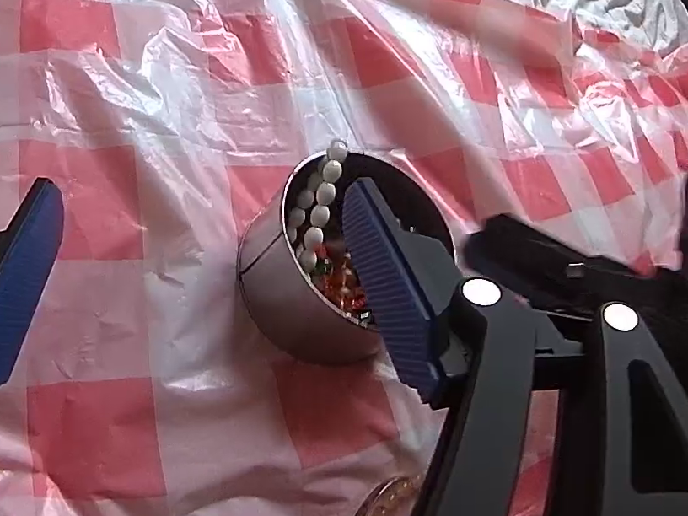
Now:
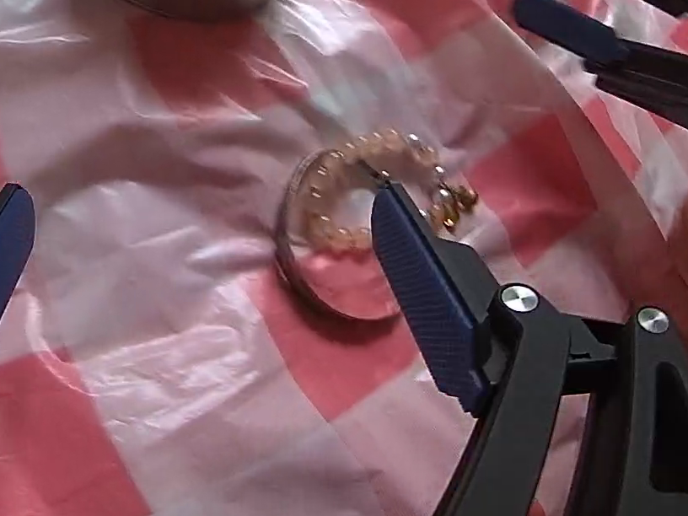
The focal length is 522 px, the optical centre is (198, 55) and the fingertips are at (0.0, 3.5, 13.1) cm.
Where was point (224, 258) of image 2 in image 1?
out of view
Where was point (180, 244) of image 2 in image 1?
out of view
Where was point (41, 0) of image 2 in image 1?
[208, 345]
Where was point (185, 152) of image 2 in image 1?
[300, 483]
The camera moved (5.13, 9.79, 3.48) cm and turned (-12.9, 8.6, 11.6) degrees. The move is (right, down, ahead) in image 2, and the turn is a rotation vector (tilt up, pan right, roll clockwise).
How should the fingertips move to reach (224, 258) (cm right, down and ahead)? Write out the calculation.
In image 1: out of view, so can't triangulate
Depth ≈ 15.5 cm
Right of the camera ≈ 0.8 cm
Down from the camera ≈ 6.4 cm
Offset = (right, down, depth) - fingertips = (0.8, 6.4, 15.5) - (0.0, 3.5, 13.1) = (0.8, 2.9, 2.4) cm
Between the fingers? no
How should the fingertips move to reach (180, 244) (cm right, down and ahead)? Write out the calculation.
In image 1: out of view, so can't triangulate
Depth ≈ 15.3 cm
Right of the camera ≈ -0.6 cm
Down from the camera ≈ 5.8 cm
Offset = (right, down, depth) - fingertips = (-0.6, 5.8, 15.3) - (0.0, 3.5, 13.1) = (-0.6, 2.3, 2.2) cm
Between the fingers? no
